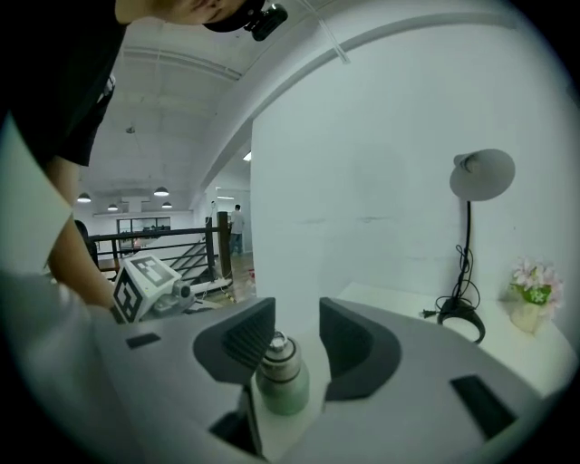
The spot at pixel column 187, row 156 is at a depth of 3.50 m.
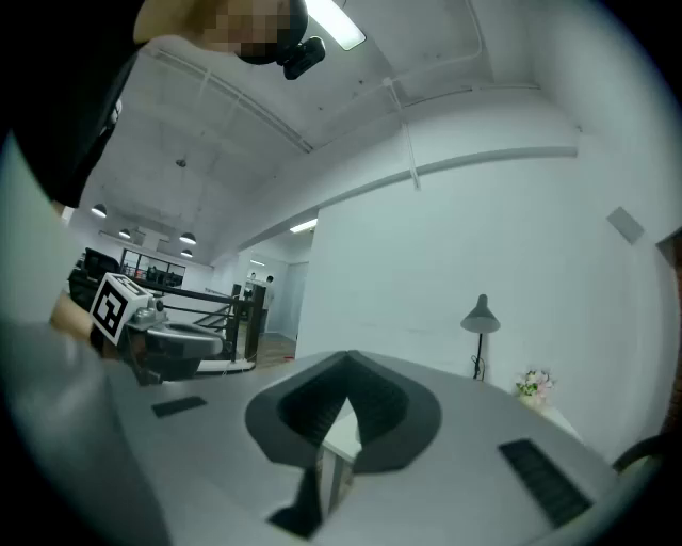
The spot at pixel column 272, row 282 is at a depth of 5.05 m.
